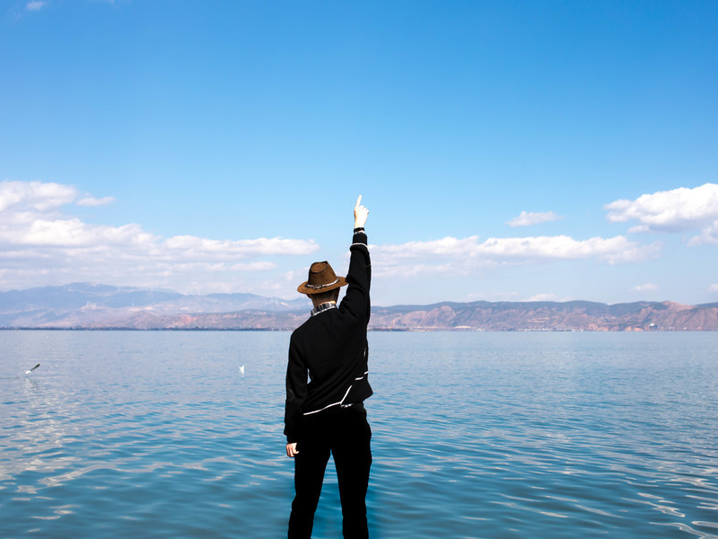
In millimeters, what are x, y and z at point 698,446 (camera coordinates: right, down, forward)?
(10475, 5452, 18131)

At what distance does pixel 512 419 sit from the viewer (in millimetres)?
23394

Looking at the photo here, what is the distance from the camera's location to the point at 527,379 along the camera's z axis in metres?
43.0

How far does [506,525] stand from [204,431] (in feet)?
42.4

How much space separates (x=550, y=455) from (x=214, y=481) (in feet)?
29.4

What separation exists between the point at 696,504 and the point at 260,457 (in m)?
10.3

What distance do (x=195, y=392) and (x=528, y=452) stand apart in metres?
22.5

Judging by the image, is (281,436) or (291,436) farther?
(281,436)

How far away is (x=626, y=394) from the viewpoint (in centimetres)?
3289

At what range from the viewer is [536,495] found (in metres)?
12.1

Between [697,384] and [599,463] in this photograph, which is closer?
[599,463]

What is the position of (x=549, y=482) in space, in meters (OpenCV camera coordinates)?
(4.24, 4.75, 13.21)

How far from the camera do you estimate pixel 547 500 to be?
11.7 meters

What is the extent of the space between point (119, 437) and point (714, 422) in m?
21.7

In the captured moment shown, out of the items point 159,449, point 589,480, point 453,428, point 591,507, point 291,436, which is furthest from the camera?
point 453,428

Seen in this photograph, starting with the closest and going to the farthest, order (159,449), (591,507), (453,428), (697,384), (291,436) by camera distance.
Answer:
(291,436) → (591,507) → (159,449) → (453,428) → (697,384)

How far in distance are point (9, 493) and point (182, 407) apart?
14955 millimetres

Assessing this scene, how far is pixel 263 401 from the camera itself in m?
29.9

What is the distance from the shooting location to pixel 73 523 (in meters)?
10.5

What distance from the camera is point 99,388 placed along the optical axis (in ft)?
117

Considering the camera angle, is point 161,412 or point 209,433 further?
point 161,412

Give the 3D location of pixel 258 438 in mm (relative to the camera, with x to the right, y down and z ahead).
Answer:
(-3147, 5360, 19138)

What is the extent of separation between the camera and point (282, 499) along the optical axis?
12.2 metres
